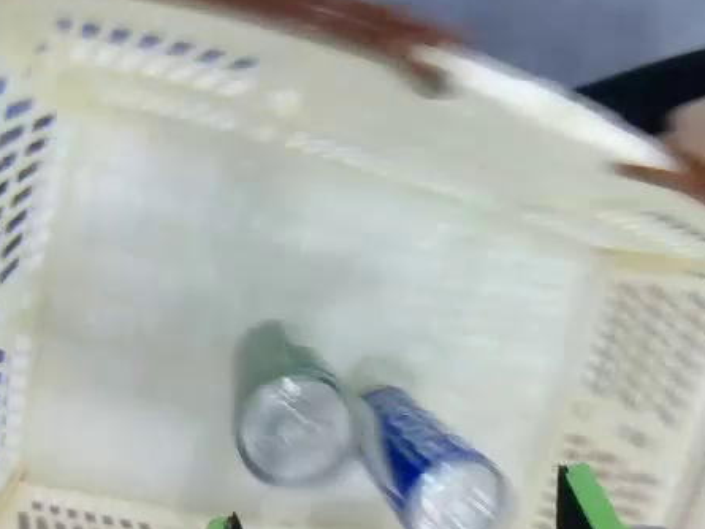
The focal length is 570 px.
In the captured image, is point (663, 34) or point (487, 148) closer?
point (487, 148)

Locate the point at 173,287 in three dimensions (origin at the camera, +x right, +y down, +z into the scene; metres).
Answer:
(-0.106, 0.012, 0.329)

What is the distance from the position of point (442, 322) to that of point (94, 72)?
0.259 m

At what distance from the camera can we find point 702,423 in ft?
0.880

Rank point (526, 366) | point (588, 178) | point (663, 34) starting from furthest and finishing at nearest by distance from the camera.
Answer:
point (663, 34) > point (526, 366) > point (588, 178)

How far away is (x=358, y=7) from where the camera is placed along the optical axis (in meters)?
0.141

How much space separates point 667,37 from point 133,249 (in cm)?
166.1

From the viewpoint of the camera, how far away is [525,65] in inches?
52.48

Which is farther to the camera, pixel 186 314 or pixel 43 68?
pixel 186 314

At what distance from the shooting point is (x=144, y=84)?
9.88 inches

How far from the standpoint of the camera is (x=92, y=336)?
0.319m

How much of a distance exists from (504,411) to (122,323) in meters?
0.268

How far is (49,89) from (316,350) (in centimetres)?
21.8

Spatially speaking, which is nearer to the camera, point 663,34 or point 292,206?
point 292,206

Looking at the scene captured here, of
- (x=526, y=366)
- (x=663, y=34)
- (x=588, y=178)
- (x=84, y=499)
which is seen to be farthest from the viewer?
(x=663, y=34)

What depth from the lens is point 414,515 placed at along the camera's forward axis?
0.801ft

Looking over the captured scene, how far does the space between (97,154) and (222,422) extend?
0.181 metres

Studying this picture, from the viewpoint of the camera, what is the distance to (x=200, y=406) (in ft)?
1.113

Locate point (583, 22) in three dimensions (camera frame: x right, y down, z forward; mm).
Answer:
(603, -661, 1356)

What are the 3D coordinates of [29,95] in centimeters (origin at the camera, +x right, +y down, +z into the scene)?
(-13.8, -7.6, 21.3)

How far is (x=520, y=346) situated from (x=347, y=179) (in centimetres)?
17.0

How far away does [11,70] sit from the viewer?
184mm

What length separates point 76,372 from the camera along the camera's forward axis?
1.042 feet
